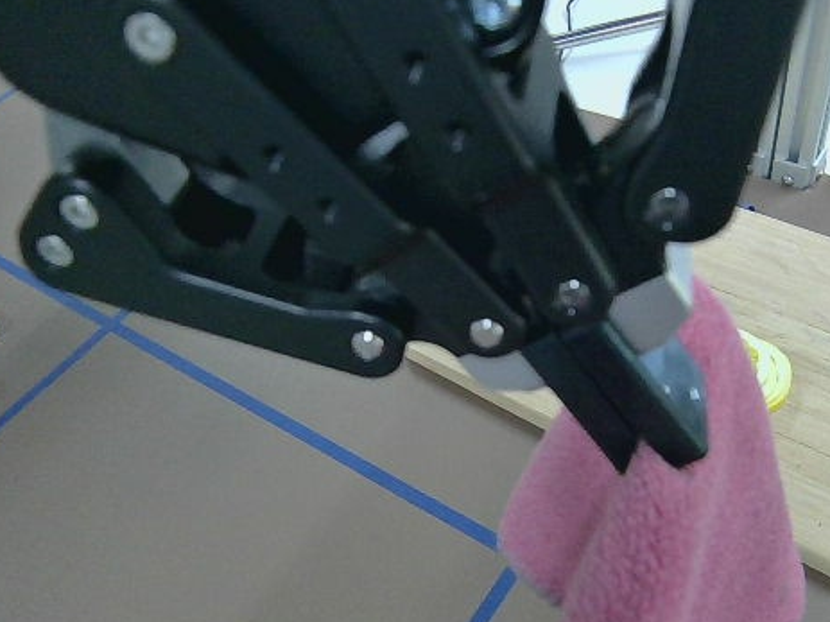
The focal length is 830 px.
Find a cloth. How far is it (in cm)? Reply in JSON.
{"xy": [669, 569], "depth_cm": 15.1}
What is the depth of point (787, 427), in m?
0.51
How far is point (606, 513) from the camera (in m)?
0.15
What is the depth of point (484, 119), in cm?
9.9
